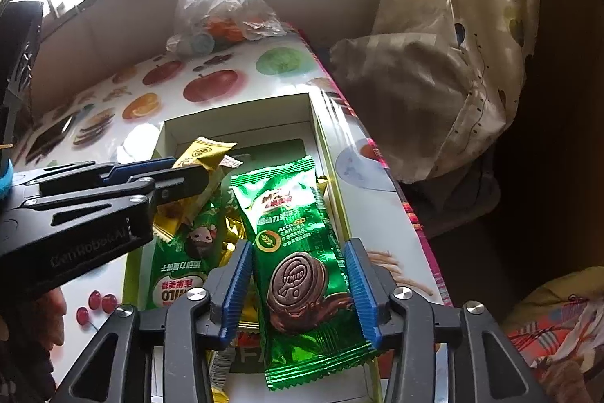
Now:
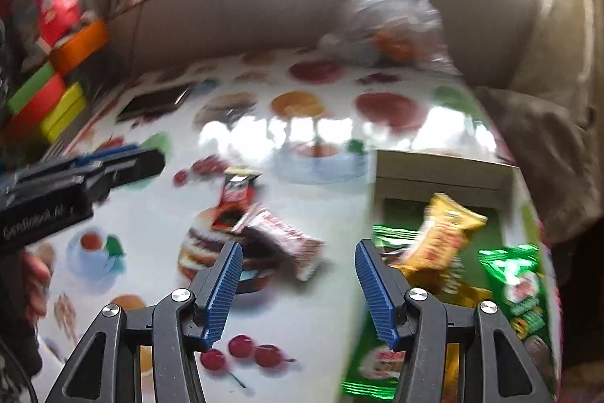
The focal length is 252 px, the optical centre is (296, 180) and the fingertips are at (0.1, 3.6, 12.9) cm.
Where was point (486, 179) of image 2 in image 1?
[284, 114]
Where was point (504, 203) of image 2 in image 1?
[311, 131]
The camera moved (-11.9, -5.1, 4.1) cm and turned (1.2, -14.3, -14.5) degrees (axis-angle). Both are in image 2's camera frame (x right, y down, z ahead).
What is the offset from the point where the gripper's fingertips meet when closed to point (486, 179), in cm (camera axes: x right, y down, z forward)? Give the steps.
Same point in image 1: (284, 114)
Lens distortion: too large to triangulate
Estimated depth ≈ 18.9 cm
Right of the camera ≈ 18.0 cm
Down from the camera ≈ -0.1 cm
Offset = (right, down, depth) - fingertips = (18.0, -0.1, 18.9) - (0.1, 3.6, 12.9) = (17.9, -3.7, 6.0) cm
Is that point where the fingertips would close? no
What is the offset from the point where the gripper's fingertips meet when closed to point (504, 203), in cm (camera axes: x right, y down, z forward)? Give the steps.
Same point in image 1: (311, 131)
Lens distortion: too large to triangulate
Estimated depth ≈ 18.1 cm
Right of the camera ≈ 20.1 cm
Down from the camera ≈ 2.3 cm
Offset = (right, down, depth) - fingertips = (20.1, 2.3, 18.1) - (0.1, 3.6, 12.9) = (20.0, -1.3, 5.2) cm
Is that point where the fingertips would close? no
